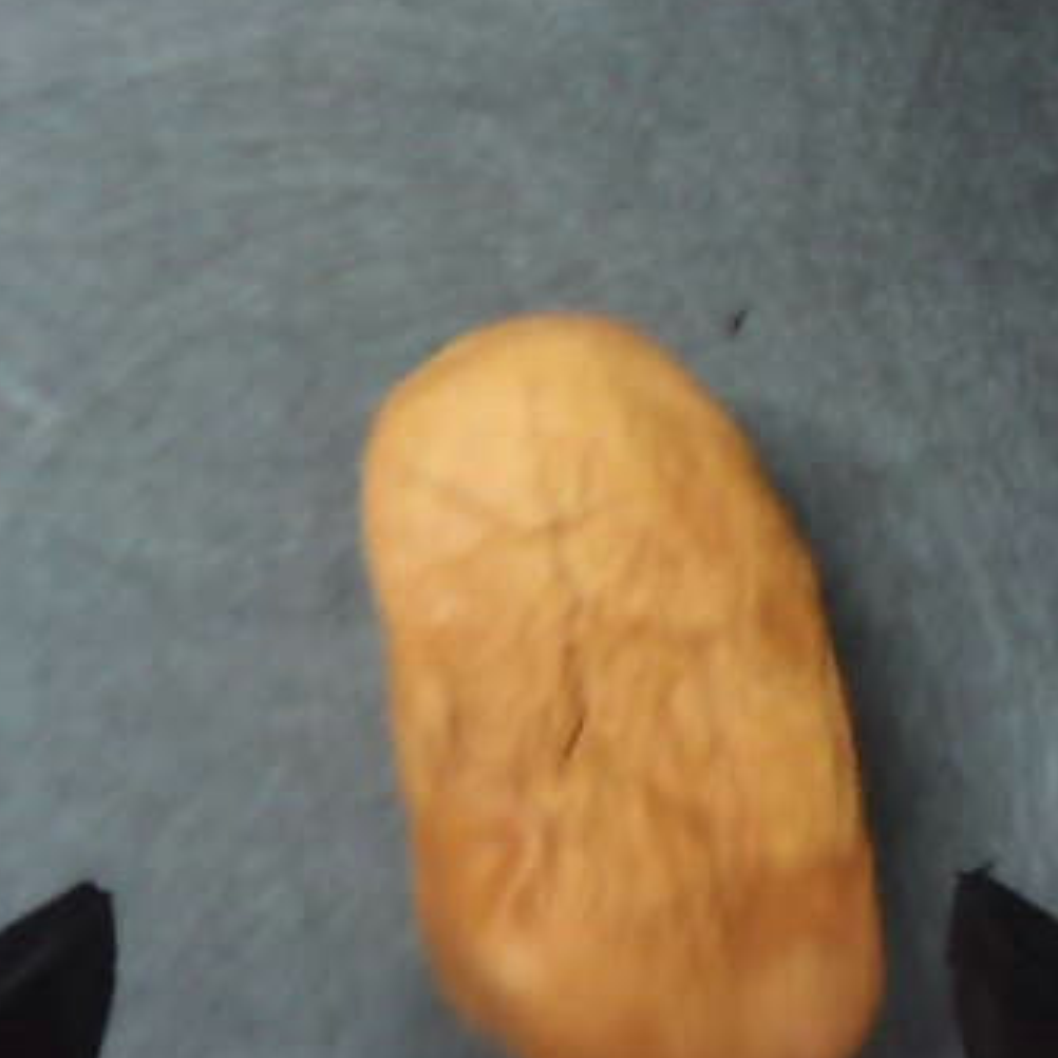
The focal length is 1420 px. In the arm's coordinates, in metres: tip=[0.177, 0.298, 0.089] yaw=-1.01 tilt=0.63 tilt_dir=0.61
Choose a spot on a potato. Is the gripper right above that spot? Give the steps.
Potato: pixel (616, 720)
Going straight down, the gripper lands at: (545, 931)
Error right in the picture ≈ 0.007 m
Error up in the picture ≈ 0.021 m
Picture right, in the arm's axes = (cos(yaw), sin(yaw)) = (cos(-1.01), sin(-1.01)) = (0.532, -0.847)
Picture up, in the arm's axes = (-sin(yaw), cos(yaw)) = (0.847, 0.532)
Move = error right · picture right + error up · picture up = 0.007 · (0.532, -0.847) + 0.021 · (0.847, 0.532) = (0.022, 0.005) m
Goal = tip + move = (0.177, 0.298) + (0.022, 0.005) = (0.199, 0.303) m
Length of the move = √(0.022² + 0.005²) = 0.023 m
Lined up (within 0.02 m)? 0.023 ≥ 0.02, so no
